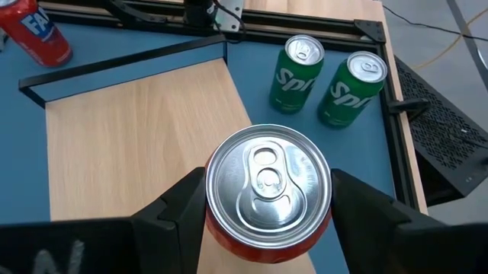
Could you tell me whether the green can at pixel <300, 57> would fit into a gap 28 millimeters wide? True or false?
False
i need the depth for the red can at pixel <26, 23>
Tell me briefly.
Somewhere near 373 millimeters.
depth from camera for the green can at pixel <300, 57>
Tell me briefly.
Roughly 326 millimeters.
